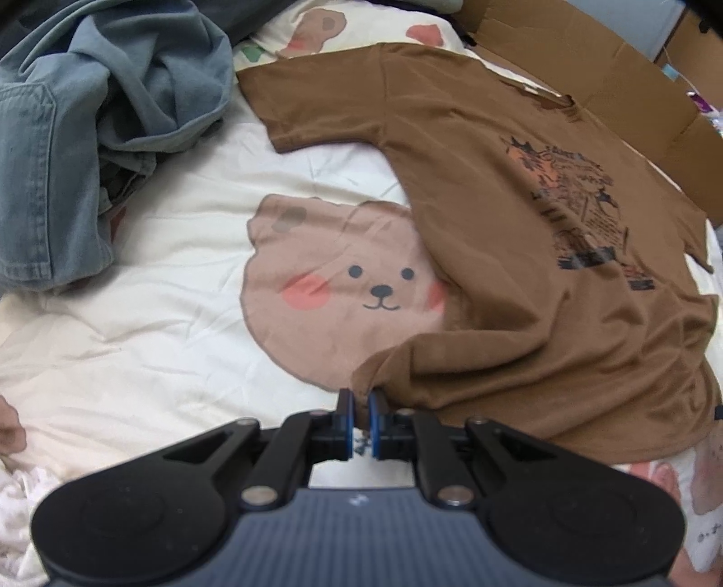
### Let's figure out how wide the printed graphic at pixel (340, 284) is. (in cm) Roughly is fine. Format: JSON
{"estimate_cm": 15}

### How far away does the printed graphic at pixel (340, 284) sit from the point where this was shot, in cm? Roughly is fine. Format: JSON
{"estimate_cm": 24}

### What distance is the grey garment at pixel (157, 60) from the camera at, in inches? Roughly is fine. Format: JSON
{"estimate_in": 9}

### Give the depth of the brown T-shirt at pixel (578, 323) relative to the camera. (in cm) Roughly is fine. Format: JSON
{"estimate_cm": 24}

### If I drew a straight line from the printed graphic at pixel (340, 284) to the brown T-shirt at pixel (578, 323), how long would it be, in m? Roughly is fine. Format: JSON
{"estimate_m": 0.20}

